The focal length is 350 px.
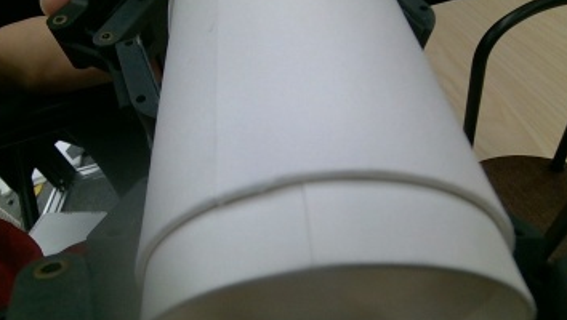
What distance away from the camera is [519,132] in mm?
286

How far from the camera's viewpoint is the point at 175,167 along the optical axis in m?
0.06

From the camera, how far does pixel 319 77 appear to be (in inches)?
2.39

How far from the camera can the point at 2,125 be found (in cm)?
36.9

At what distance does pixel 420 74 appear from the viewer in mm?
73

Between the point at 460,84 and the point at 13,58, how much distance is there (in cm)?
43.6

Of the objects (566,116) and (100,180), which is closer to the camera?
(566,116)

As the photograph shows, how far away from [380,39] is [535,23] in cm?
42.0

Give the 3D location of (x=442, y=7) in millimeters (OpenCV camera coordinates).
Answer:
(202, -195, 459)

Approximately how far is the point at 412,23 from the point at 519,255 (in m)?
0.10

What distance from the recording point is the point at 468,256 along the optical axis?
50mm

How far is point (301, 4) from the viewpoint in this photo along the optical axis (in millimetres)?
71

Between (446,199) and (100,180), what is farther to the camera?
(100,180)

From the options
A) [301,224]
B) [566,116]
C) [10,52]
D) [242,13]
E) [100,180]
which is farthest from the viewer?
[100,180]

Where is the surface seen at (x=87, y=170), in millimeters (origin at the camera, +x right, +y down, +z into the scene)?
(-836, 44, 1431)

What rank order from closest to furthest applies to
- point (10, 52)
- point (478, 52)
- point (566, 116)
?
point (478, 52) → point (566, 116) → point (10, 52)

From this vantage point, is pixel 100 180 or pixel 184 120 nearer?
pixel 184 120

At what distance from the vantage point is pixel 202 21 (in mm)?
76

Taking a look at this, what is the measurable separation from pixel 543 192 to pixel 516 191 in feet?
0.05

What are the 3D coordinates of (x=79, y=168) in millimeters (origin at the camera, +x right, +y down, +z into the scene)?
(-882, 38, 1448)

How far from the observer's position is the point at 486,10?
16.91 inches

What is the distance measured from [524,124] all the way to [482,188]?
284 millimetres
